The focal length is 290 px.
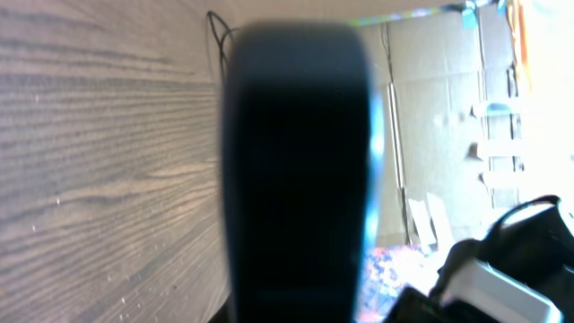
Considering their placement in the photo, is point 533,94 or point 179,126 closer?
point 179,126

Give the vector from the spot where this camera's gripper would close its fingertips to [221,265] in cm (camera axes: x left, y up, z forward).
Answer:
(9.0, -10.7, 30.1)

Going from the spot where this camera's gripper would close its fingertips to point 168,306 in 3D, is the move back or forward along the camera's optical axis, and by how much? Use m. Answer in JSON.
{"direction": "back", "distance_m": 0.023}

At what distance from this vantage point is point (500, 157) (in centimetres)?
103.2

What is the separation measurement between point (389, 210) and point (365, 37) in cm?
63.4

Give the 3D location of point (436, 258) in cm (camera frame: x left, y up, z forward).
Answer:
(-56.1, -36.5, 109.3)

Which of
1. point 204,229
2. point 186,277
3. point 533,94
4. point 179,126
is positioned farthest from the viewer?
point 533,94

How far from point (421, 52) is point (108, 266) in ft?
3.639

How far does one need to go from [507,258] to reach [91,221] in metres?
0.310

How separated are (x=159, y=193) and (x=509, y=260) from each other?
0.304m

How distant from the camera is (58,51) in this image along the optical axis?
0.179 meters

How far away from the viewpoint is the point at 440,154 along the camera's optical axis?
1.049 meters

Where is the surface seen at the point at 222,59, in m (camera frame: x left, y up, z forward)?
(0.118, 0.186, 0.527)

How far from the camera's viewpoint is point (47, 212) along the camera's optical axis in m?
0.159

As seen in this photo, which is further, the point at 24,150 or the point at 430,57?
the point at 430,57

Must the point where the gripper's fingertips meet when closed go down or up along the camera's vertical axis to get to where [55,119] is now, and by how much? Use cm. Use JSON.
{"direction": "up", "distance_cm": 5.9}

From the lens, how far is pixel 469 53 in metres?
1.002

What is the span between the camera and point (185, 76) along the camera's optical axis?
0.360 m

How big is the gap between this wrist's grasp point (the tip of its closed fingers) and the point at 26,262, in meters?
0.140

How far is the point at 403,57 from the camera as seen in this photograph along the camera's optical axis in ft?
3.361

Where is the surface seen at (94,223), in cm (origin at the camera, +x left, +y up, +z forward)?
(12.7, -4.1, 19.0)

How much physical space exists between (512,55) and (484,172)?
41.3 centimetres

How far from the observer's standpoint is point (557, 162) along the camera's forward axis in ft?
3.338

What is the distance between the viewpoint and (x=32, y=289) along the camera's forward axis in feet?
0.480

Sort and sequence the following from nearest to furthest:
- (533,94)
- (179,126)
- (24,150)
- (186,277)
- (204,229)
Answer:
(186,277)
(24,150)
(179,126)
(204,229)
(533,94)

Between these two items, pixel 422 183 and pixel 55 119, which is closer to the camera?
pixel 55 119

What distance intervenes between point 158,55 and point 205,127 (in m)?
0.126
